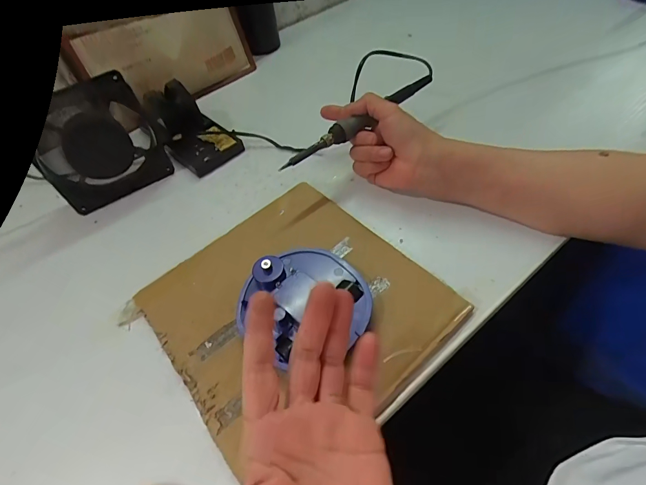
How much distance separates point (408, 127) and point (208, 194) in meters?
0.233

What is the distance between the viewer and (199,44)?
52.3cm

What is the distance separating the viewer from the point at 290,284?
0.313m

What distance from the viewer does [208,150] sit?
0.469 metres

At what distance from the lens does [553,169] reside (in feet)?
1.117

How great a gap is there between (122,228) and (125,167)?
0.238 feet

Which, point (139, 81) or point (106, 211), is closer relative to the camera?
point (106, 211)

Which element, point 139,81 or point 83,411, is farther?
point 139,81

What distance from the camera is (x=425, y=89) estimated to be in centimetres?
43.5

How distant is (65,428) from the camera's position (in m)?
0.293

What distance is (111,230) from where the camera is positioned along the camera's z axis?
41.6 centimetres

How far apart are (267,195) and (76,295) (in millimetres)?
217

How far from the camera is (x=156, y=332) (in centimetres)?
32.6

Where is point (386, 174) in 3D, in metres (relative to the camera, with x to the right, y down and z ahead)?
(0.066, -0.070, 0.383)

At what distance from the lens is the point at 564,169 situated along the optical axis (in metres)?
0.340

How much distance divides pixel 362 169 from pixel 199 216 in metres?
0.189

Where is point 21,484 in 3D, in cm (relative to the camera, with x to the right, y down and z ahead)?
(-22.0, 17.6, 26.9)

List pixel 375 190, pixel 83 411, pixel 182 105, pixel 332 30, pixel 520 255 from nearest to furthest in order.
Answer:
pixel 83 411
pixel 520 255
pixel 375 190
pixel 182 105
pixel 332 30

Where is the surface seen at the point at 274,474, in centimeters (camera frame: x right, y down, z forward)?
(-2.4, 11.2, 17.8)

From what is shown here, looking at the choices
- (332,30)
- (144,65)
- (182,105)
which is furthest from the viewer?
(332,30)

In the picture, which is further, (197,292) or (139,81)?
(139,81)

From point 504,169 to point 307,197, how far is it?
0.645 ft

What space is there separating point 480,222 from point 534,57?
1.183 feet
